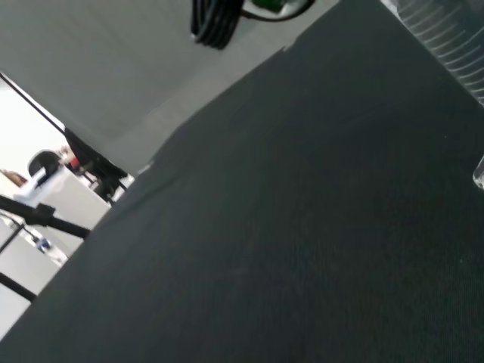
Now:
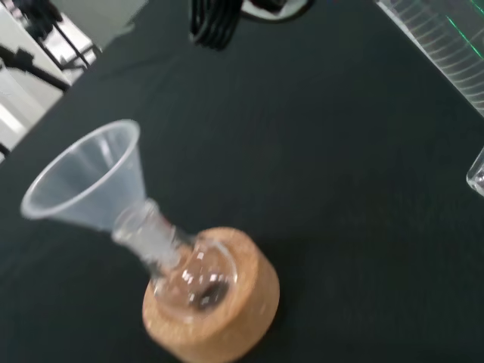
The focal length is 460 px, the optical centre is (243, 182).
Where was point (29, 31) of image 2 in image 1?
[97, 190]
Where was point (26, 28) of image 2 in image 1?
[95, 189]
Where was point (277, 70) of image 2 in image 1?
[260, 171]
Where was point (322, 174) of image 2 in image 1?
[294, 287]
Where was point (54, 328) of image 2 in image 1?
out of view
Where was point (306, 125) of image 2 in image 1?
[282, 226]
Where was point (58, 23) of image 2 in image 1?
[121, 179]
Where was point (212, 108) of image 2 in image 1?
[194, 226]
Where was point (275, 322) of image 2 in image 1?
out of view
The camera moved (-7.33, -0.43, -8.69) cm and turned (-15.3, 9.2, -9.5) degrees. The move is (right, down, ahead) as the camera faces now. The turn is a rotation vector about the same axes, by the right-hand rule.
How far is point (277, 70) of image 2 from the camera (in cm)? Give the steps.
Same point in image 1: (260, 171)
Lens distortion: small
Corrected for the turn = (260, 171) rotated by (15.3, -9.2, 9.5) degrees = (197, 41)
Disparity in x = 197 - 277 = -80 px
Pixels from centre = 197 - 243 = -46 px
Depth = (focal length * move right - pixels from centre * move ahead) / disparity = (460 * (-7.33) - (-46) * (-8.69)) / (-80) = (-3371.8 - 399.74) / (-80) = -3771.54 / (-80) = 47.1 cm
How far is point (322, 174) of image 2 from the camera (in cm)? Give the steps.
Same point in image 1: (294, 287)
Lens distortion: small
Corrected for the turn = (294, 287) rotated by (15.3, -9.2, 9.5) degrees = (212, 163)
Disparity in x = 212 - 322 = -110 px
Pixels from centre = 212 - 243 = -31 px
Depth = (focal length * move right - pixels from centre * move ahead) / disparity = (460 * (-7.33) - (-31) * (-8.69)) / (-110) = (-3371.8 - 269.39) / (-110) = -3641.19 / (-110) = 33.1 cm
